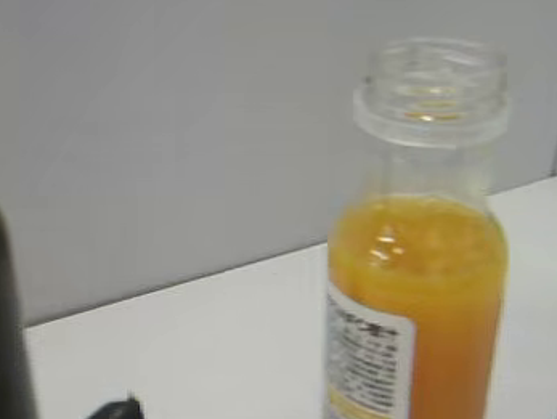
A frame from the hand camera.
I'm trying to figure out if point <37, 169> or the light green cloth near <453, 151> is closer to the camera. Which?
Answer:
no light green cloth visible
